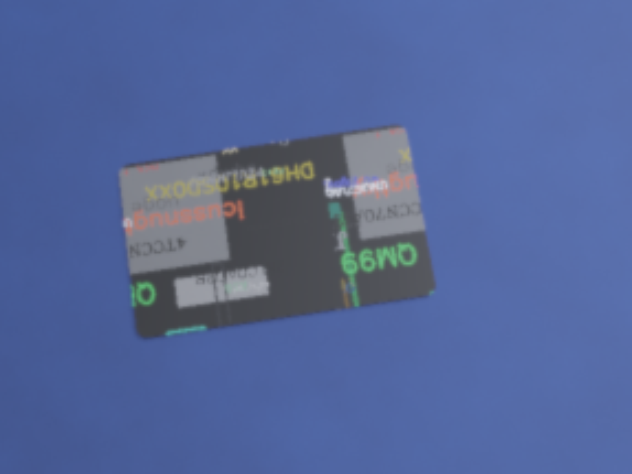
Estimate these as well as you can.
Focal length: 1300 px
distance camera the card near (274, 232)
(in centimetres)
37.7 centimetres
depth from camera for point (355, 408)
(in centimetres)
36.0 centimetres
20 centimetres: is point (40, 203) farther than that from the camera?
Yes
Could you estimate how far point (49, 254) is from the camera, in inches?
14.8 inches
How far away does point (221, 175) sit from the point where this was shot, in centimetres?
38.4 centimetres
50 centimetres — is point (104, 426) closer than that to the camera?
Yes
